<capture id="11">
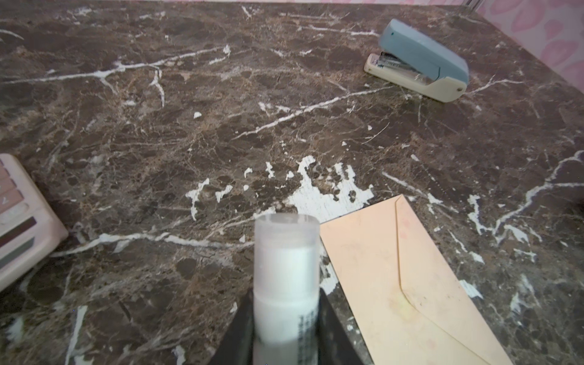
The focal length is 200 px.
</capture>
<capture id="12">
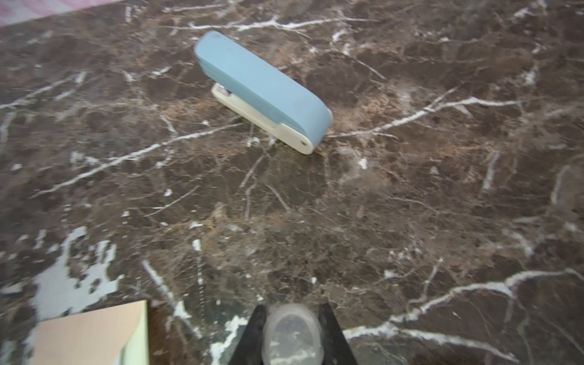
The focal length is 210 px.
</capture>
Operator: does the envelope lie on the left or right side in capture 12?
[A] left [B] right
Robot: [A] left
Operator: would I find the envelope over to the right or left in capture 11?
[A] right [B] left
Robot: [A] right
